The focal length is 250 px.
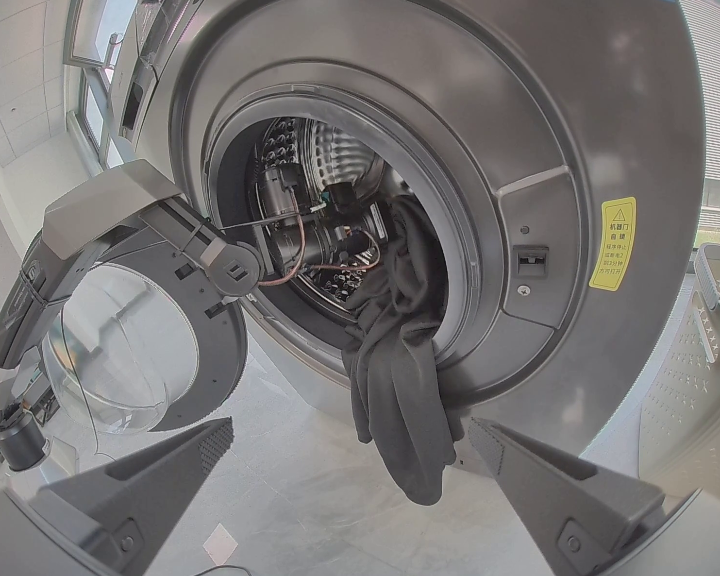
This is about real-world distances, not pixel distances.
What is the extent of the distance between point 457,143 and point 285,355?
0.454m

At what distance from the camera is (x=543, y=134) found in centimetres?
9.3

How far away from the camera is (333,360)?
0.381 meters

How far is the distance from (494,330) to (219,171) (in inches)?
11.86

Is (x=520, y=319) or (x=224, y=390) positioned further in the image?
(x=224, y=390)

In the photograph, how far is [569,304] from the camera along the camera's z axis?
133 mm

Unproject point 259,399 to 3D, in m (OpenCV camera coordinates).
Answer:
(-0.331, 0.374, 0.758)

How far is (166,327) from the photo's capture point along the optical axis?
0.313 m

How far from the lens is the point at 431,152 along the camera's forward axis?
0.132 m

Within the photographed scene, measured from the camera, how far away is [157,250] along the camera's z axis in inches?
11.51

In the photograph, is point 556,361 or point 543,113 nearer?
point 543,113

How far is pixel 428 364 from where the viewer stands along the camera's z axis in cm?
24.6

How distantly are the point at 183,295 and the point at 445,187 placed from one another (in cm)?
36.8

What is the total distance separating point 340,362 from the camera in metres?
0.372

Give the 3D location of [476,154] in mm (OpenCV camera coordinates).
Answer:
(62, -71, 120)

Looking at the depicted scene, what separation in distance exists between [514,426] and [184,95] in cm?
49.3

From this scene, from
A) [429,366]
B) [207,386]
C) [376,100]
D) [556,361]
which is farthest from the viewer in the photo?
[207,386]

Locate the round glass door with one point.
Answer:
(121, 347)
